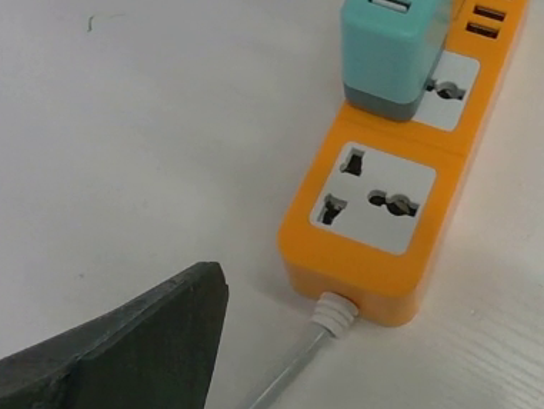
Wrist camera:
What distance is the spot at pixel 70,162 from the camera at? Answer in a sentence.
The spot at pixel 70,162 sits 264 millimetres from the camera.
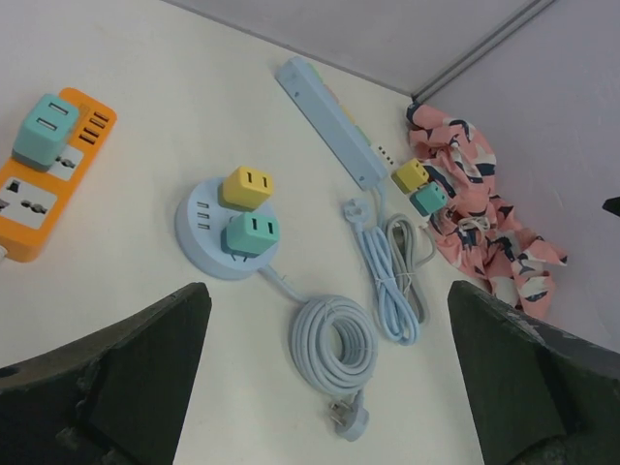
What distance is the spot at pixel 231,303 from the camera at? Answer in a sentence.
The spot at pixel 231,303 sits 432 millimetres from the camera.
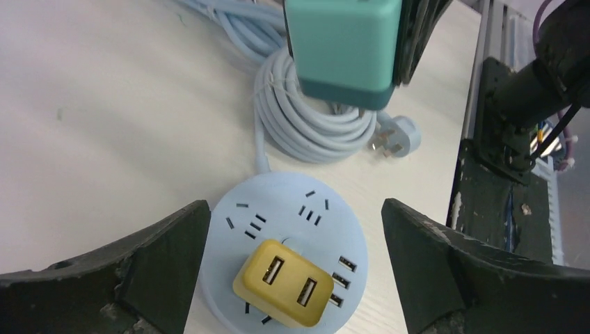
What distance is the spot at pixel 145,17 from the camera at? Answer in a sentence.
The spot at pixel 145,17 sits 267 millimetres from the camera.
